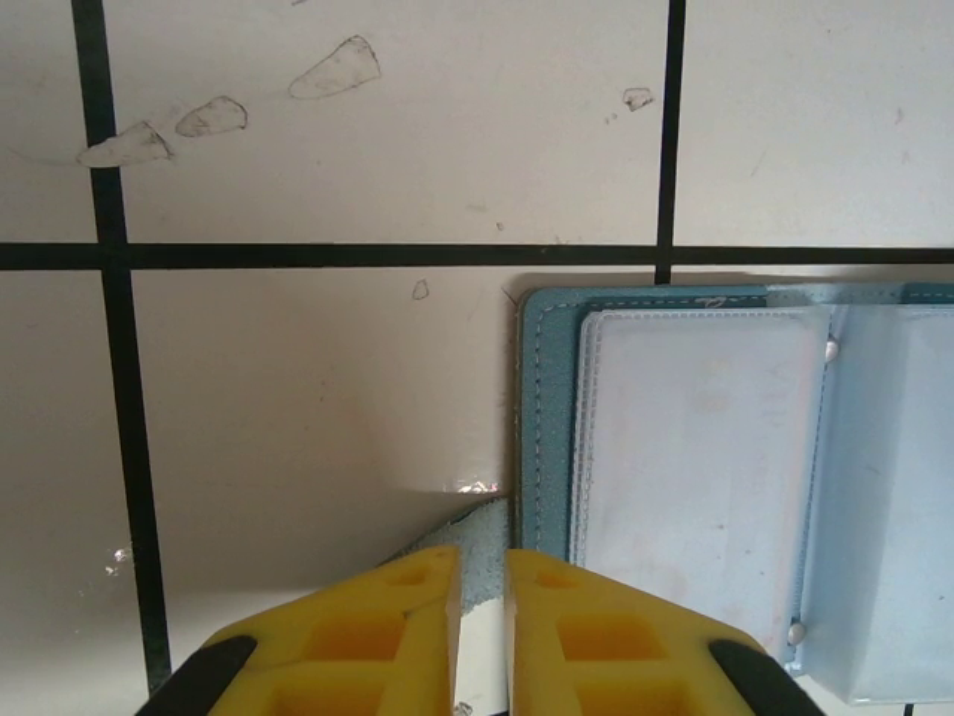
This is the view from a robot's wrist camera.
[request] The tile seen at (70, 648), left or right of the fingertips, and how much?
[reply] 0.068 m to the left.
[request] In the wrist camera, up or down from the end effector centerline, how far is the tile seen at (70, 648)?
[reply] 0.013 m down.
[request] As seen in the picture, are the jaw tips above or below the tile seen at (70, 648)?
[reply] Above.
